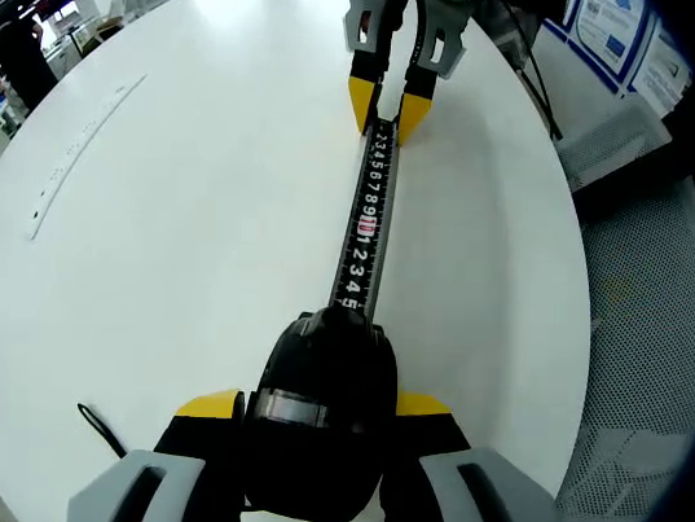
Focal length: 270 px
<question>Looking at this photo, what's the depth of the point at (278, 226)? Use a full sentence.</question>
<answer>The camera is separated from the point at (278, 226) by 180 mm.</answer>
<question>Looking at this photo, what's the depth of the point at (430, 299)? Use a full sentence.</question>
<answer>The camera is separated from the point at (430, 299) by 168 mm.</answer>
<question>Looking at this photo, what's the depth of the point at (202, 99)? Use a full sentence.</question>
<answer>The camera is separated from the point at (202, 99) by 233 mm.</answer>
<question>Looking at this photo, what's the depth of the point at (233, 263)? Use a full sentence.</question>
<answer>The camera is separated from the point at (233, 263) by 168 mm.</answer>
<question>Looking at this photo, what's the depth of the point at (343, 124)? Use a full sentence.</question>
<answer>The camera is separated from the point at (343, 124) by 220 mm.</answer>
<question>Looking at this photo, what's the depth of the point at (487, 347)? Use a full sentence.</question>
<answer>The camera is separated from the point at (487, 347) by 159 mm.</answer>
